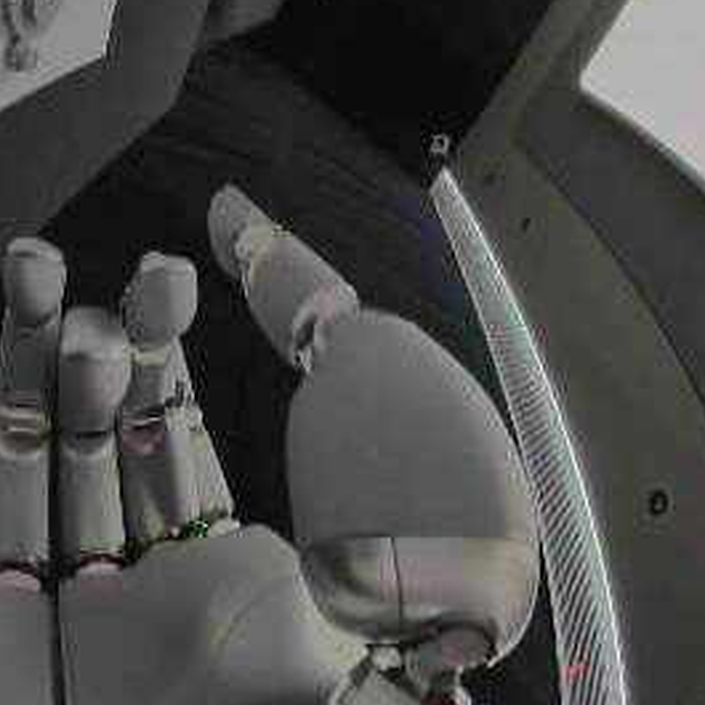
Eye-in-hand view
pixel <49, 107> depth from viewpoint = 23 cm
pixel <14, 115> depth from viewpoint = 18 cm
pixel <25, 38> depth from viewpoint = 13 cm
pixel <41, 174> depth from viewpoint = 26 cm
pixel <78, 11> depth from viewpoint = 19 cm
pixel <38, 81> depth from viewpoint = 18 cm
